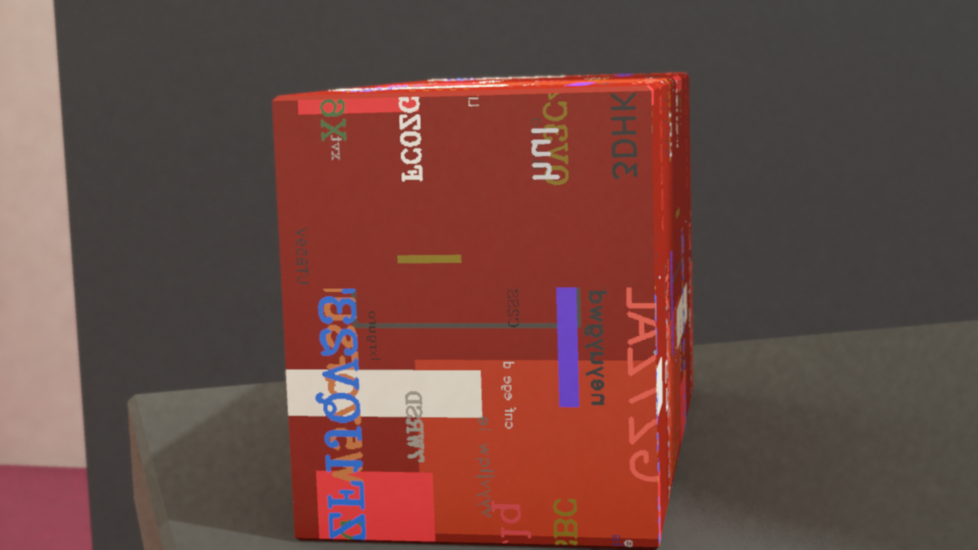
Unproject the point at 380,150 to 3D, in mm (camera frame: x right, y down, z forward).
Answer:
(-18, -21, 258)

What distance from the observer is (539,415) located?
0.260 m

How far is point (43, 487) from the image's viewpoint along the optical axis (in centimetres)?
303.6

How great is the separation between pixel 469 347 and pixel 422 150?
34mm

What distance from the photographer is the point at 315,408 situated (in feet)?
0.876

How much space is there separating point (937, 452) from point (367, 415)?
0.411ft

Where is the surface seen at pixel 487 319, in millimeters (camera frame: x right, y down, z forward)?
(0, 8, 259)

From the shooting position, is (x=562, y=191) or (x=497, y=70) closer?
(x=562, y=191)

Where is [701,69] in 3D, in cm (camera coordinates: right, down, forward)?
(9.2, -8.9, 66.2)

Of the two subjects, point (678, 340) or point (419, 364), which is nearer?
point (419, 364)

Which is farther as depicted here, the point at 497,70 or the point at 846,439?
the point at 497,70

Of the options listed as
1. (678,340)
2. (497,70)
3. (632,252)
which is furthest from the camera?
(497,70)

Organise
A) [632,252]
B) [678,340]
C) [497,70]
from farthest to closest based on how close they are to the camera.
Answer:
[497,70], [678,340], [632,252]

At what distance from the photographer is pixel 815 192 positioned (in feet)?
2.246

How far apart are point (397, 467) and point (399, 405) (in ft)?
0.037

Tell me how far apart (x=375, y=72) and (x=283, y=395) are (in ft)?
0.848

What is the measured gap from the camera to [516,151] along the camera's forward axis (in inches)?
10.01

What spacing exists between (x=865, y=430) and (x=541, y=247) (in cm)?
11.6

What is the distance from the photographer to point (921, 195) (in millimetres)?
699

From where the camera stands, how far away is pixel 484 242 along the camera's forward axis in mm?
257

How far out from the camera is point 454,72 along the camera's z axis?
0.632 metres

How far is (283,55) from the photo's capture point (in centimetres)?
61.2

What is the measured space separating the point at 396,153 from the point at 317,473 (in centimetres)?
5.8
